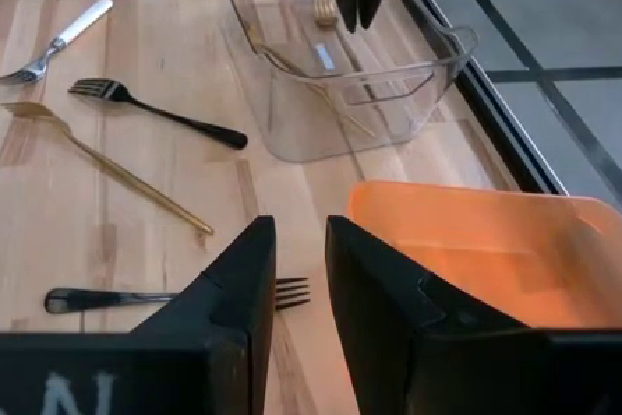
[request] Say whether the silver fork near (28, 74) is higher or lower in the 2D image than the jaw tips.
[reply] Higher
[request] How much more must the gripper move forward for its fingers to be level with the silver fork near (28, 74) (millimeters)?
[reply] 339
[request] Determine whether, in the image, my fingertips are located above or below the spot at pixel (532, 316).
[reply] Above
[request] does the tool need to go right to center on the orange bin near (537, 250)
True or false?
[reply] True
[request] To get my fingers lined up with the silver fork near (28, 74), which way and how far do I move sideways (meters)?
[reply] left: 0.245
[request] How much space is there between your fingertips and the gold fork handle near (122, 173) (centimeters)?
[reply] 29.1
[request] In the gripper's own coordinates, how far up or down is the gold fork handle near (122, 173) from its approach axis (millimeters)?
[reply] down: 86
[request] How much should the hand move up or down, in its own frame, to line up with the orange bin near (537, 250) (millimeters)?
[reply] down: 130
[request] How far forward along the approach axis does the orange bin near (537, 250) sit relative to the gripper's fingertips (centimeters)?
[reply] 19.9
